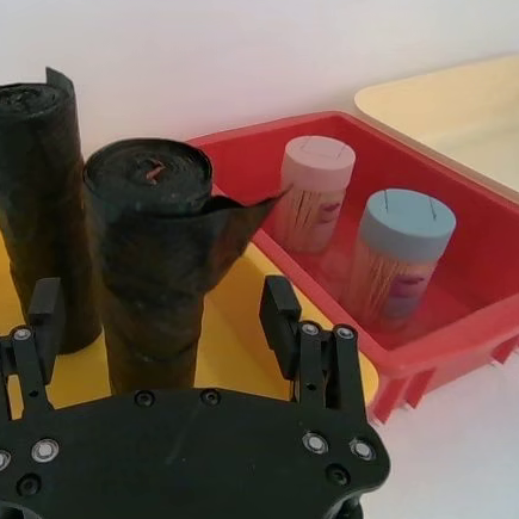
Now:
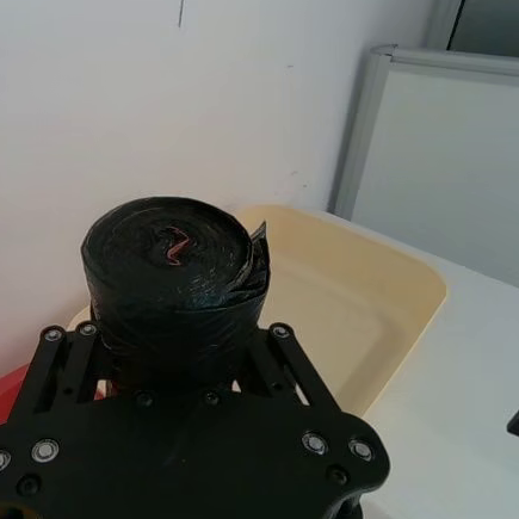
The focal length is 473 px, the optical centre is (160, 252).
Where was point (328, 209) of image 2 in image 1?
out of view
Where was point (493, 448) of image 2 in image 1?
out of view
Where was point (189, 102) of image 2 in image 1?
out of view
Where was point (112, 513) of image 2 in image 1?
on the gripper
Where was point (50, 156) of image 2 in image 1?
out of view
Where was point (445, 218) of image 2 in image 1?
out of view
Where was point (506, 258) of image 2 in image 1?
out of view
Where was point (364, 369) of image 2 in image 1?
out of view
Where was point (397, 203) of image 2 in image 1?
out of view
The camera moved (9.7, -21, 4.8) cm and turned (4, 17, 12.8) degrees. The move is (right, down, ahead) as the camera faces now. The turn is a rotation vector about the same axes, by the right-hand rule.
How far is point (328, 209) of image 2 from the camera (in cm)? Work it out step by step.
Same point in image 1: out of view, so can't triangulate
Depth by eye ~ 91.6 cm
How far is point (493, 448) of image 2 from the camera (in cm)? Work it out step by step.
Same point in image 1: out of view, so can't triangulate
Depth by eye ~ 41.5 cm
